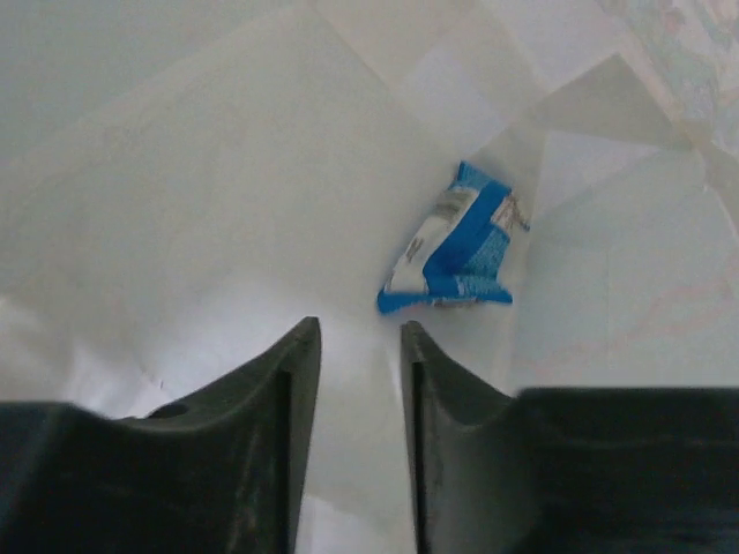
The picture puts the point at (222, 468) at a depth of 6.1 centimeters.
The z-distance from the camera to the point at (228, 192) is 20.5 centimeters.
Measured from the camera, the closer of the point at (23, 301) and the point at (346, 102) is the point at (23, 301).
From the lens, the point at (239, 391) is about 8.6 centimeters away.
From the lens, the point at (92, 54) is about 18.9 centimeters away.
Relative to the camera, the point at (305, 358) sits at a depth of 12.9 centimeters.
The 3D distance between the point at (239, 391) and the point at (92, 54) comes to 18.1 centimeters.
